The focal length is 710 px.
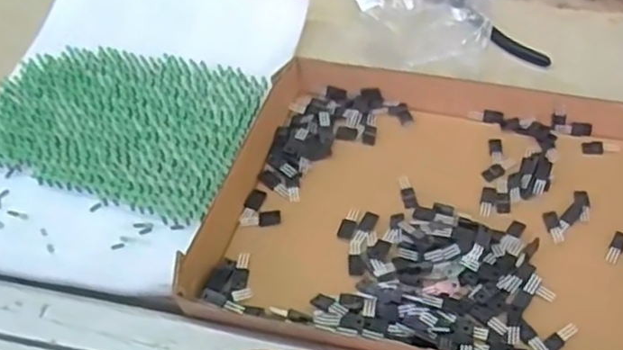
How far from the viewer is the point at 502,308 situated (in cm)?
44.1

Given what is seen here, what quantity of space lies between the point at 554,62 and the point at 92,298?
1.323 ft

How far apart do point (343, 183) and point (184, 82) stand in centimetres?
16.8

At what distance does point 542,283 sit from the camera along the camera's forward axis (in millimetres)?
449

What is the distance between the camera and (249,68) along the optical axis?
64.5cm

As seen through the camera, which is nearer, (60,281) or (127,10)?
(60,281)

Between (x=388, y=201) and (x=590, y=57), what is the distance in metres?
0.239

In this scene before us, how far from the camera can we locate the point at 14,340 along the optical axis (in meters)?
0.464

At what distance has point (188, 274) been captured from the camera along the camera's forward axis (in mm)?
467

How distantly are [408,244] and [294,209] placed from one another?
9.2cm

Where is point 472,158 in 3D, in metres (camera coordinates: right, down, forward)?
(0.123, -0.013, 0.530)

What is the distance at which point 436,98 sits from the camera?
22.44 inches

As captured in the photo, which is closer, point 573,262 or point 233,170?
point 573,262

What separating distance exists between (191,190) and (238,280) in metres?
0.083

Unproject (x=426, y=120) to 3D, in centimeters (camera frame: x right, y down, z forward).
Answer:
(9.3, -4.4, 56.2)

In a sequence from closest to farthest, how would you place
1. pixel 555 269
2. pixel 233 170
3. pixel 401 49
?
pixel 555 269 → pixel 233 170 → pixel 401 49

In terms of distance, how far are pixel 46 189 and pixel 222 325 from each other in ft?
0.607

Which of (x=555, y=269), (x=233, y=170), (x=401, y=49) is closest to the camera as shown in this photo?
(x=555, y=269)

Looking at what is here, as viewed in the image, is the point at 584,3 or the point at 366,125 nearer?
the point at 366,125

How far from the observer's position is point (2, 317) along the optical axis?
0.476m

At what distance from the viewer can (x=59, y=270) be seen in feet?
1.642

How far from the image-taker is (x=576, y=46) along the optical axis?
1.977 feet

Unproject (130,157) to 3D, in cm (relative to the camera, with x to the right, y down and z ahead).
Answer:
(-12.9, -1.2, 56.3)
